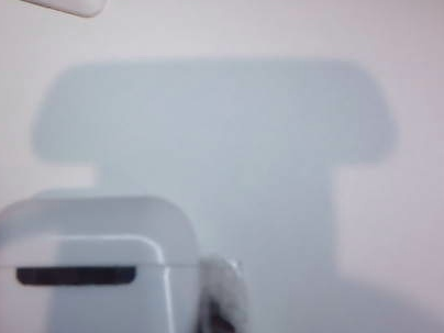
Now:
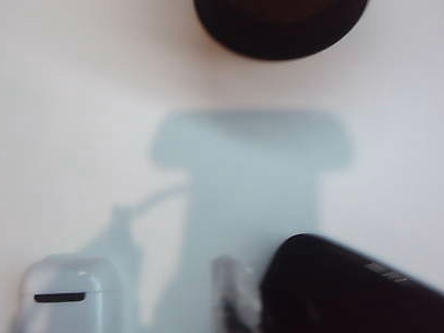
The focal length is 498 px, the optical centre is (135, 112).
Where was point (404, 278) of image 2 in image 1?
out of view
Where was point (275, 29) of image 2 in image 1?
out of view
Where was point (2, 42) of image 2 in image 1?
out of view
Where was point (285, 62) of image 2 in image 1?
out of view
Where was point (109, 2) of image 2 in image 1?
out of view
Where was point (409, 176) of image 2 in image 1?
out of view
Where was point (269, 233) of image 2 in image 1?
out of view
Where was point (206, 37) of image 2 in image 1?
out of view
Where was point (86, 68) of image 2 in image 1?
out of view
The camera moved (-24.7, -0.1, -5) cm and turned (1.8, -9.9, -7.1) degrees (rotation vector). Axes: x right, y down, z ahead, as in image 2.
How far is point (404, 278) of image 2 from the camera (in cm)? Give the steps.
Same point in image 1: out of view, so can't triangulate
Estimated depth: about 18.4 cm
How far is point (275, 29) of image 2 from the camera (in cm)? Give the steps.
Same point in image 1: out of view, so can't triangulate
Estimated depth: about 22.5 cm
